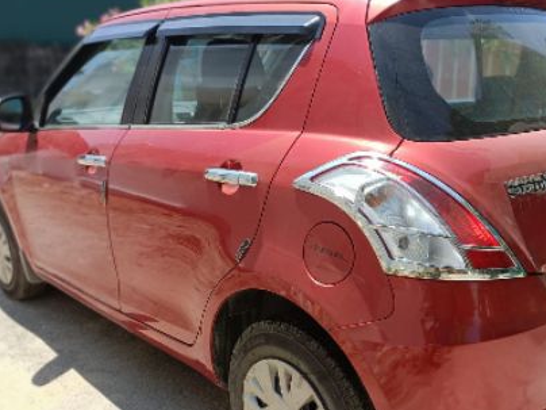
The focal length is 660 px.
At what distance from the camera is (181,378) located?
3.41 m

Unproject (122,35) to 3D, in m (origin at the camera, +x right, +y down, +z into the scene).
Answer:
(-0.75, -0.85, 3.37)

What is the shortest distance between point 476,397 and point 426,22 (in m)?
1.19

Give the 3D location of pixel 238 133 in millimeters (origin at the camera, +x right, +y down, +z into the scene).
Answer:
(-126, -264, 2445)

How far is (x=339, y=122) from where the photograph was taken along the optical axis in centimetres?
210

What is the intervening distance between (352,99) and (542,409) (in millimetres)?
1102

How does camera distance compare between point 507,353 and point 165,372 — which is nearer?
point 507,353

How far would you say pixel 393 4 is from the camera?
7.00 ft

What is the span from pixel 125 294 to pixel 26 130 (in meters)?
1.44

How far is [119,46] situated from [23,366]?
189 cm

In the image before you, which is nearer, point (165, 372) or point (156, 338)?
point (156, 338)

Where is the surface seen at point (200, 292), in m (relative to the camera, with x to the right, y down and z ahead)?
(-0.28, 0.34, 2.53)

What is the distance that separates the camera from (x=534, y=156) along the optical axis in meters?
1.96

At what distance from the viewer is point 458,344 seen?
5.67 feet

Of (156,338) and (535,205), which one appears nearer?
(535,205)

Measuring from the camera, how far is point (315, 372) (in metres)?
2.05

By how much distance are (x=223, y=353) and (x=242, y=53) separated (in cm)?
118

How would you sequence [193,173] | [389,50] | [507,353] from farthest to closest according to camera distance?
[193,173] > [389,50] > [507,353]

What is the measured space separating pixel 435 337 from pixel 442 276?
0.16m

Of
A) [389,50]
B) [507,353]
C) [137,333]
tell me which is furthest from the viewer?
[137,333]

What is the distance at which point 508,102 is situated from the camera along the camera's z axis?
220cm

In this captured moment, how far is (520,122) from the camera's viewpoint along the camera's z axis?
211 cm

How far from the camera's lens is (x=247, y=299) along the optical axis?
94.3 inches
